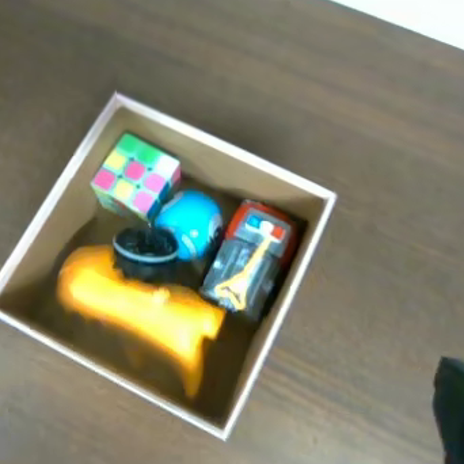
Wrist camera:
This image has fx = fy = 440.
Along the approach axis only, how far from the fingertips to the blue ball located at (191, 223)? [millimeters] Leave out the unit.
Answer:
262
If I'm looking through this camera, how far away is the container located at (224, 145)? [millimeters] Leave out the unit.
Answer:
344
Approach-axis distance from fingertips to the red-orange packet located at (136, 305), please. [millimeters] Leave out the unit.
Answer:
211
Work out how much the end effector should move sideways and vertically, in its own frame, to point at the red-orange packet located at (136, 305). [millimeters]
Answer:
left by 50 / down by 126
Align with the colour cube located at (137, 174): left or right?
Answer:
left
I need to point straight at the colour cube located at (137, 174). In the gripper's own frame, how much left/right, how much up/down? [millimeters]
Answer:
left by 55 / down by 46
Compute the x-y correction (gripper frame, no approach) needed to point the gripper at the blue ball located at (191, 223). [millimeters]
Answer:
left by 8 / down by 80
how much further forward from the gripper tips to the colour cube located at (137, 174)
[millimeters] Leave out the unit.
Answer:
288
